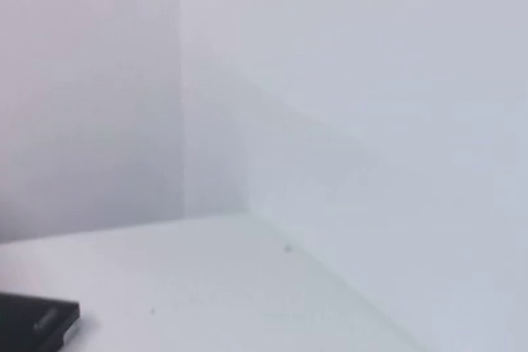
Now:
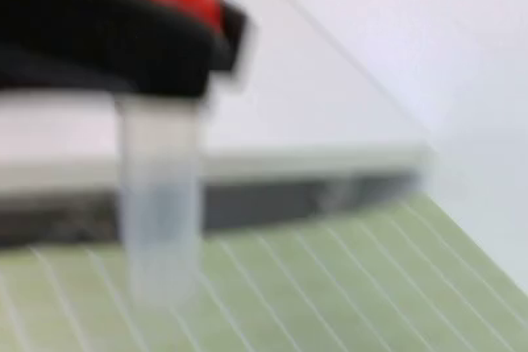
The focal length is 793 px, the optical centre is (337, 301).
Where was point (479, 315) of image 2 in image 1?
out of view
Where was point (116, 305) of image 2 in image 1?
out of view
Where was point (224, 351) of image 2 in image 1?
out of view
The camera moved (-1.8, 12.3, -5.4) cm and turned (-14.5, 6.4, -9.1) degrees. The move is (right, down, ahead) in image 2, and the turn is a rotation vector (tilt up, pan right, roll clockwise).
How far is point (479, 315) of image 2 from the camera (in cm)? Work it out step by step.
In image 1: out of view, so can't triangulate
Estimated depth ~ 77.9 cm
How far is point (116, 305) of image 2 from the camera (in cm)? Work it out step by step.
In image 1: out of view, so can't triangulate
Estimated depth ~ 65.8 cm
